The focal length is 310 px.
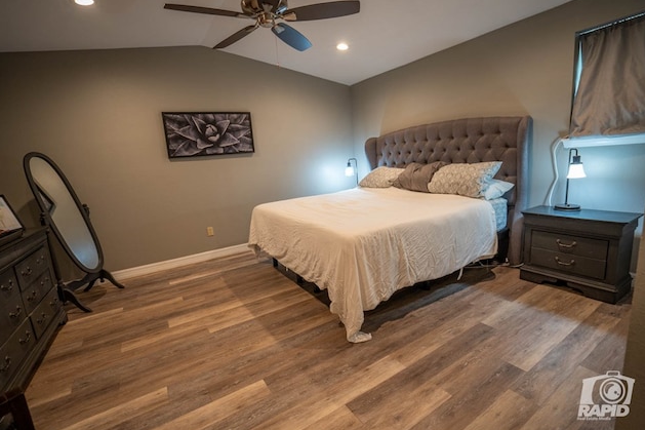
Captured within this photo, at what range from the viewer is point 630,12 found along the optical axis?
7.35 ft

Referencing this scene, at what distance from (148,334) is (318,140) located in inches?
131

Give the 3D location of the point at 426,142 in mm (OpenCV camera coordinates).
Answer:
(1274, -896, 3792)

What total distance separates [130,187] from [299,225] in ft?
7.38

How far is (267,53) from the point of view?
3.77 metres

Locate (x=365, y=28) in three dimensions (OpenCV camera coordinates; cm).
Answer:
(43, -187, 309)

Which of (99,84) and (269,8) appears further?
(99,84)

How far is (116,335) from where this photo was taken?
231 centimetres

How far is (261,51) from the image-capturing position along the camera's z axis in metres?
3.71

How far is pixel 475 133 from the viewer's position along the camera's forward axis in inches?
128

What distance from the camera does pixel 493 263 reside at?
10.3 feet

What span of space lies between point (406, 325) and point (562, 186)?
1985 millimetres

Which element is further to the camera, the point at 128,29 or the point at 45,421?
the point at 128,29

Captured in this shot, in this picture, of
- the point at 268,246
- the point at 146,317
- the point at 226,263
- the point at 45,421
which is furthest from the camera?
the point at 226,263

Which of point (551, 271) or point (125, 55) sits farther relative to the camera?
point (125, 55)

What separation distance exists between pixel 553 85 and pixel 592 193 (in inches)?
39.0

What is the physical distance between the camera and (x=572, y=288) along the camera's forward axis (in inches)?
97.8

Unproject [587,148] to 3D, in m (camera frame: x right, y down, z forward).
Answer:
(2.21, -0.56, 2.58)

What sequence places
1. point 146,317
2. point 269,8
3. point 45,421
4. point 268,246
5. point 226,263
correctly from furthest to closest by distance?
point 226,263 > point 268,246 > point 146,317 > point 269,8 > point 45,421

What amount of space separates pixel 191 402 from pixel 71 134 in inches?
118

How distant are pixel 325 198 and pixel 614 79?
2.54 metres

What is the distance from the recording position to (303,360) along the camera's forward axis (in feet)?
6.15

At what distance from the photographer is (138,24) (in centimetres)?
278
